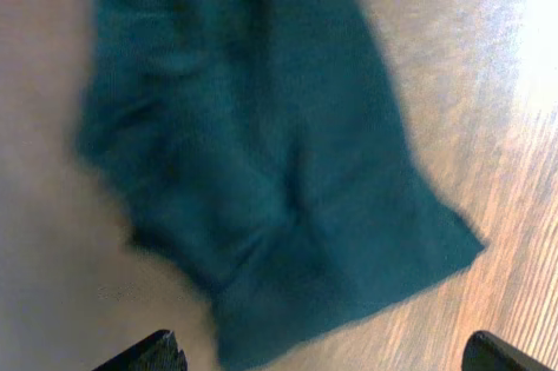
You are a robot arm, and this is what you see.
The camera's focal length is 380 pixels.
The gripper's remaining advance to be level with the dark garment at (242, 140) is 12.4 cm.
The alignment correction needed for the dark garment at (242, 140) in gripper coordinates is 4.1 cm to the left and 2.2 cm up.
